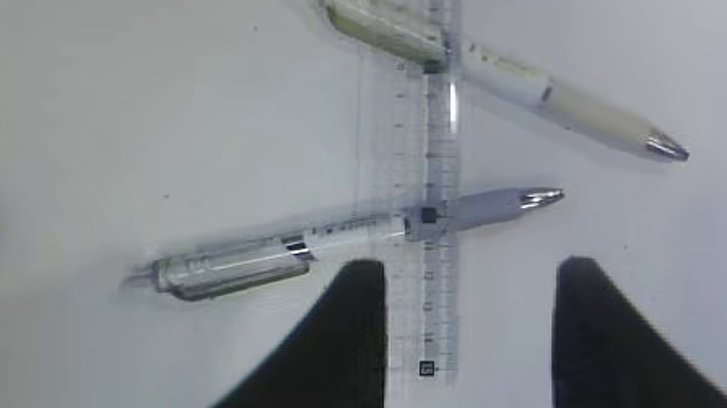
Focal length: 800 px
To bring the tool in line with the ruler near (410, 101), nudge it left.
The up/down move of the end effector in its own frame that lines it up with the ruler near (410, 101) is 2.5 cm down.
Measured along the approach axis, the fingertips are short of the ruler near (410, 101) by 15.8 cm.
